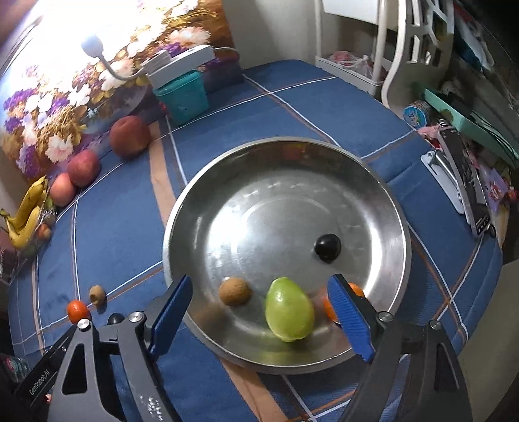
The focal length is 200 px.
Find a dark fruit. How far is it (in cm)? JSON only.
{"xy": [327, 248], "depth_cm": 16.8}
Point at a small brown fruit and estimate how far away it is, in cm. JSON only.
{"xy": [235, 292], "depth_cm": 15.8}
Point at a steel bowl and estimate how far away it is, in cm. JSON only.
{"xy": [251, 217], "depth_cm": 21.0}
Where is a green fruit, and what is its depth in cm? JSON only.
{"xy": [289, 309], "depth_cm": 13.5}
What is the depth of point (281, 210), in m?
0.21
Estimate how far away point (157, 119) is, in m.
0.34
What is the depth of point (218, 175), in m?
0.21
